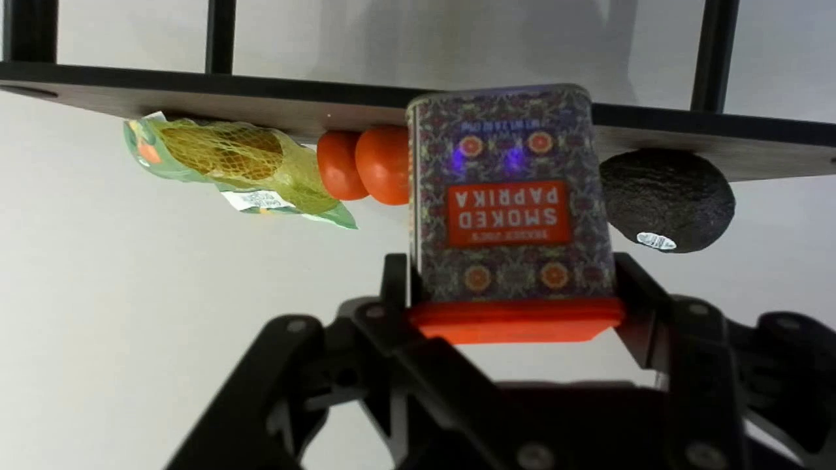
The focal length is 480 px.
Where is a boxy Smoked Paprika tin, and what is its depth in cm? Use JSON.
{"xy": [512, 253], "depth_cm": 14.1}
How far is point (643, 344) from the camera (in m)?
0.136
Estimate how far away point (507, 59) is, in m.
0.637
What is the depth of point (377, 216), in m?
0.694
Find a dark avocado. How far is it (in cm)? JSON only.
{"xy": [669, 196], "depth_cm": 29.6}
